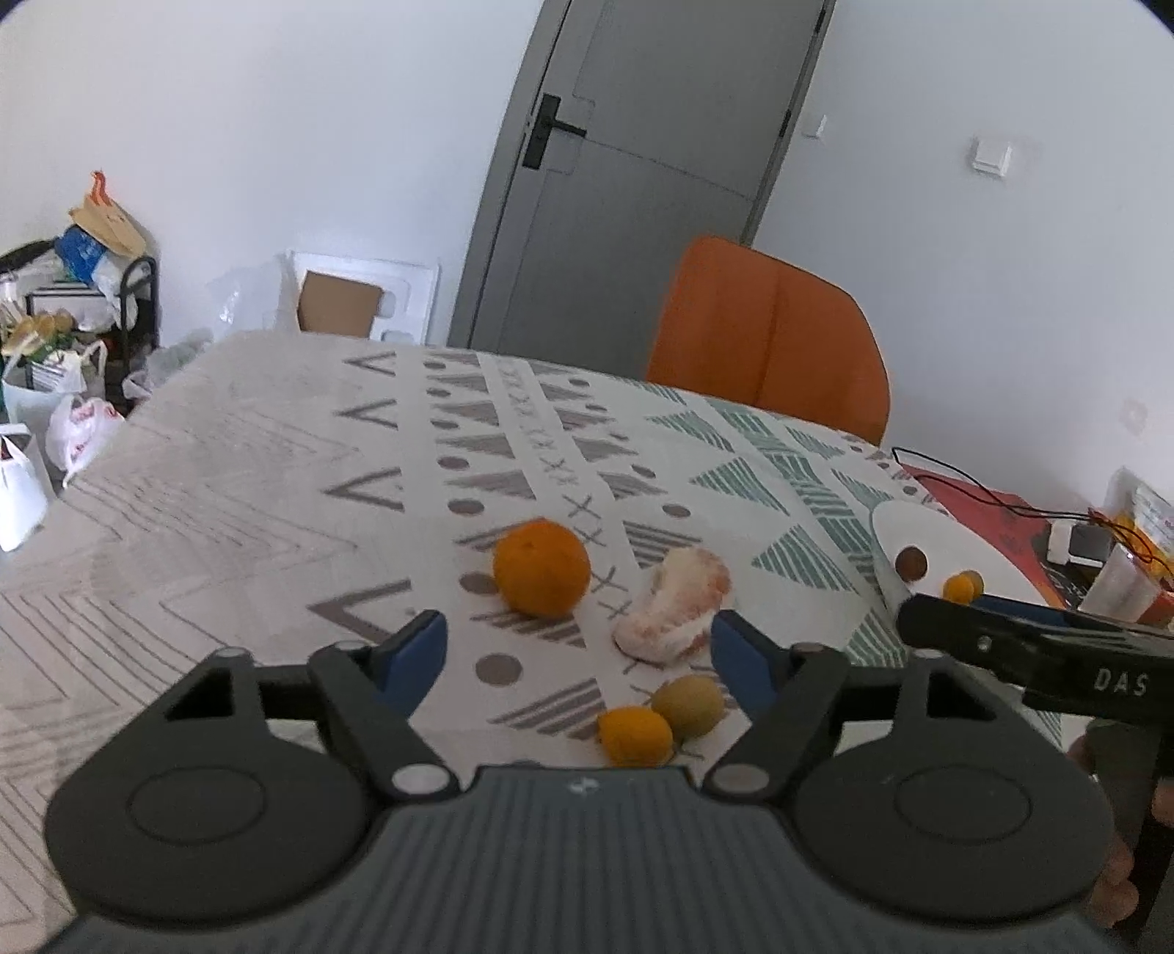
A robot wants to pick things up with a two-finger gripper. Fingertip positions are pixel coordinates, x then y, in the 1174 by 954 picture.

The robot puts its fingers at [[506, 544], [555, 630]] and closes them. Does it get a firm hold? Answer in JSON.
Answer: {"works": true}

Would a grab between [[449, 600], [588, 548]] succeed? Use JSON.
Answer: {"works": true}

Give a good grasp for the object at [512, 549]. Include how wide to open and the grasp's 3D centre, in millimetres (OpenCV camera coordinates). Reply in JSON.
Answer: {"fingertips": [[467, 561], [606, 605]], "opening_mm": 65, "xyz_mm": [-20, 42, 239]}

